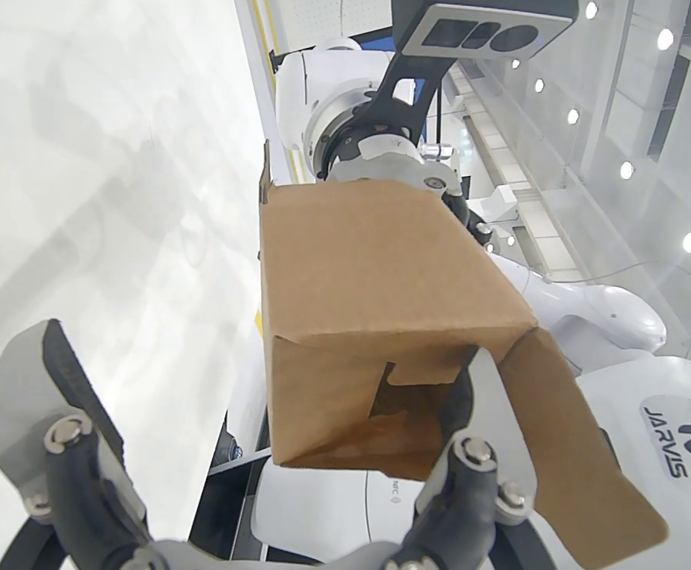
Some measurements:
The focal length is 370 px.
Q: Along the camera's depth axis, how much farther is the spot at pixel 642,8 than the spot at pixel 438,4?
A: I'd say 155.5 inches.
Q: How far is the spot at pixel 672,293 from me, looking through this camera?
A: About 161.7 inches.
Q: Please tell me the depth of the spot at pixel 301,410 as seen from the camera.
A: Close to 5.0 inches.
